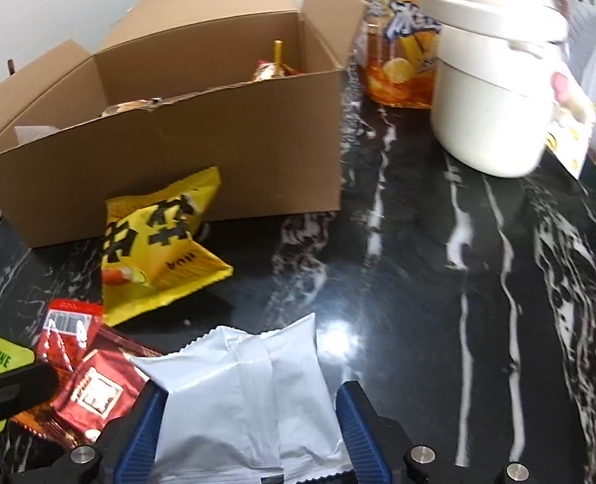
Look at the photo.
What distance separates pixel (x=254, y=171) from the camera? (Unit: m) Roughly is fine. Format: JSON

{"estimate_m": 0.18}

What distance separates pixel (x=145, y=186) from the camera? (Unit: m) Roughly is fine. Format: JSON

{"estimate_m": 0.18}

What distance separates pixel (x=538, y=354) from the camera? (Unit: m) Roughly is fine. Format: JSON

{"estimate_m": 0.14}

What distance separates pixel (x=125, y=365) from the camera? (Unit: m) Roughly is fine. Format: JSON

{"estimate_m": 0.13}

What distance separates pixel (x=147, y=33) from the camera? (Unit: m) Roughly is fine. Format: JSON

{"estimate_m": 0.31}

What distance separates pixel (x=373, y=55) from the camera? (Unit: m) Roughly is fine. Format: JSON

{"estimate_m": 0.28}

